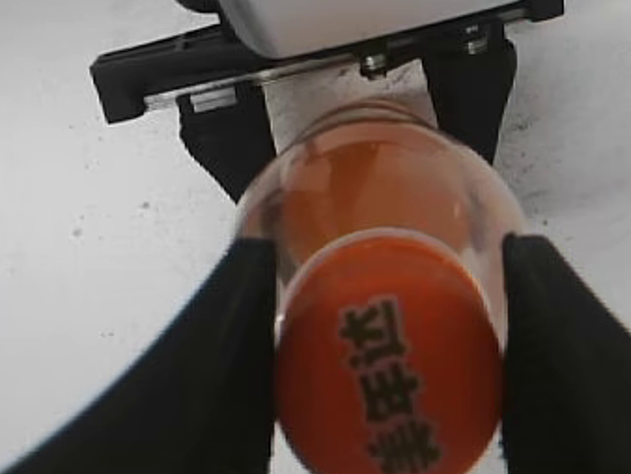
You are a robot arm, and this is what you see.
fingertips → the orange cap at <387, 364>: 2 cm
